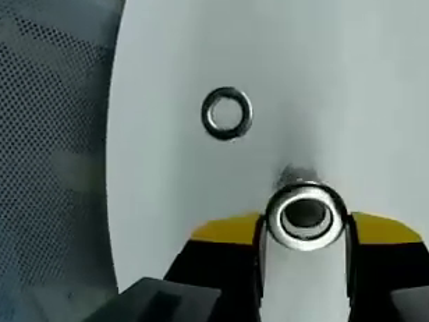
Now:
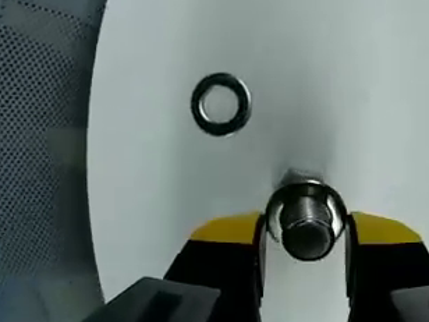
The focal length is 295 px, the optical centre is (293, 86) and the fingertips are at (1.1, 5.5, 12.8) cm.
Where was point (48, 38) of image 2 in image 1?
[64, 60]
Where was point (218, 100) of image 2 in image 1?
[225, 110]
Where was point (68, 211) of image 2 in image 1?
[85, 222]
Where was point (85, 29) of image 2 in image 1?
[100, 52]
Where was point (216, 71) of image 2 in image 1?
[222, 86]
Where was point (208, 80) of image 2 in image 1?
[215, 93]
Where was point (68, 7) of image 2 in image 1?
[82, 32]
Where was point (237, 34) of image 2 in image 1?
[237, 52]
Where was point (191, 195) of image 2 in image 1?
[201, 195]
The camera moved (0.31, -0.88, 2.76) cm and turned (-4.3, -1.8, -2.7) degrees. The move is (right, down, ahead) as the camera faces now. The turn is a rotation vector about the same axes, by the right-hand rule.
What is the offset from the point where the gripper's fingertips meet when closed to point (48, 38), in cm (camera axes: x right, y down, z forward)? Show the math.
Match in image 1: (64, 60)
Lens distortion: too large to triangulate
Estimated depth ≈ 15.2 cm
Right of the camera ≈ -17.3 cm
Down from the camera ≈ -3.4 cm
Offset = (right, down, depth) - fingertips = (-17.3, -3.4, 15.2) - (1.1, 5.5, 12.8) = (-18.4, -8.9, 2.4) cm
Between the fingers? no
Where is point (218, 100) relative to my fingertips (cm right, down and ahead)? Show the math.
Match in image 1: (225, 110)
Lens distortion: small
With the camera's turn undone = (225, 110) rotated by (4.3, 1.8, 2.7) degrees = (234, 85)
Disparity in x = 234 - 218 = 16 px
Pixels from centre = 234 - 293 = -59 px
Depth = (focal length × move right - pixels from centre × move ahead) / disparity = (295 × 0.31 - (-59) × 2.76) / 16 = (91.45 - (-162.84)) / 16 = 254.29 / 16 = 15.9 cm
Right of the camera = (x - centre x) × depth / focal length = (218 - 293) × 15.9 / 295 = -4.0 cm
Down from the camera = (y - centre y) × depth / focal length = (100 - 86) × 15.9 / 295 = 0.8 cm
Offset = (right, down, depth) - fingertips = (-4.0, 0.8, 15.9) - (1.1, 5.5, 12.8) = (-5.1, -4.7, 3.1) cm
Between the fingers? no
